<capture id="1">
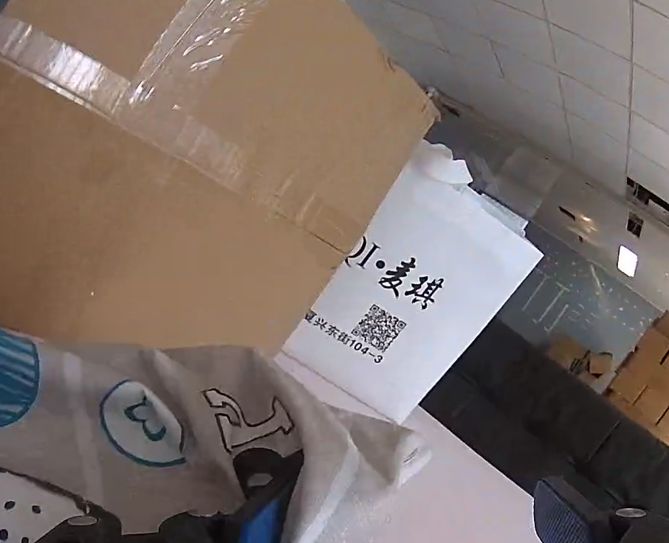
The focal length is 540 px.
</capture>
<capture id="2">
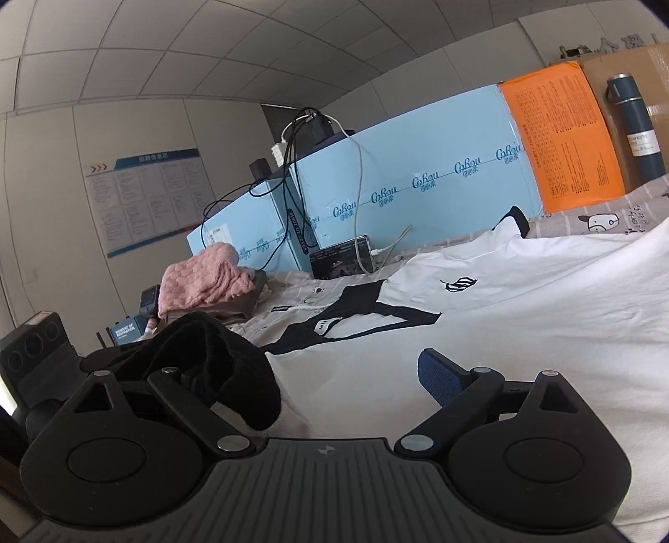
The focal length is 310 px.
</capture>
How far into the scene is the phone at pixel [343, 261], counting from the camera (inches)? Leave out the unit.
24.6
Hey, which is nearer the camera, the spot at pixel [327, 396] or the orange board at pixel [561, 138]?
spot at pixel [327, 396]
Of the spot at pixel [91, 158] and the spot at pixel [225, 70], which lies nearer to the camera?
spot at pixel [91, 158]
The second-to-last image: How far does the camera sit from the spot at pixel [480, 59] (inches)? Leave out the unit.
164.6
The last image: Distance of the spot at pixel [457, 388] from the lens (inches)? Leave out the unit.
3.5
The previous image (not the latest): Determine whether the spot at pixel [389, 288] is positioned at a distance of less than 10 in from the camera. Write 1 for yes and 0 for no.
0
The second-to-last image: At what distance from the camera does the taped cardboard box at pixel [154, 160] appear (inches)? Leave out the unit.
12.3
